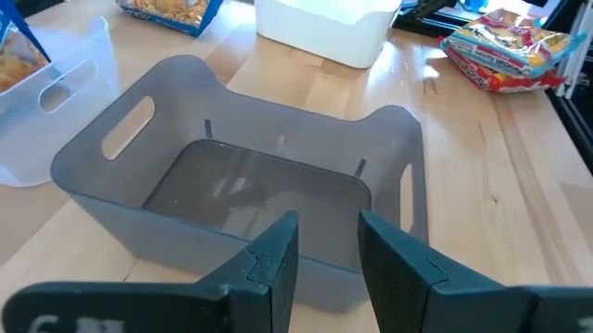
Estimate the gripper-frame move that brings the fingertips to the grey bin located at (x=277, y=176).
Left 3.0 cm; down 4.2 cm; forward 15.4 cm
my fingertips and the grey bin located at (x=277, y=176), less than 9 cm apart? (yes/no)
No
